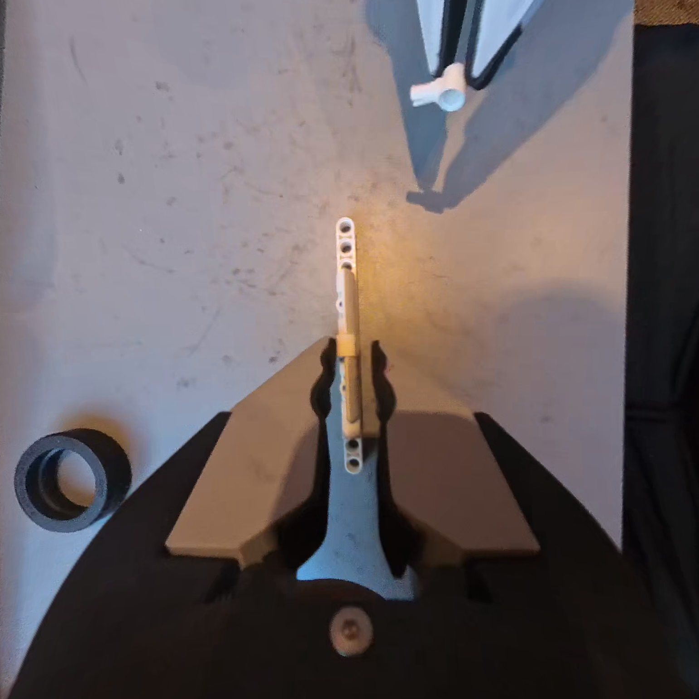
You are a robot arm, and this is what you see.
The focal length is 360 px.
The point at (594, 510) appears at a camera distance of 14.4 cm.
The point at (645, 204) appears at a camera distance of 22.4 cm.
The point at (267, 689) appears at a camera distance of 4.2 cm.
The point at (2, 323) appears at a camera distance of 17.1 cm.
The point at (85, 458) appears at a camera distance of 15.0 cm.
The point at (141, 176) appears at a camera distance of 16.8 cm.
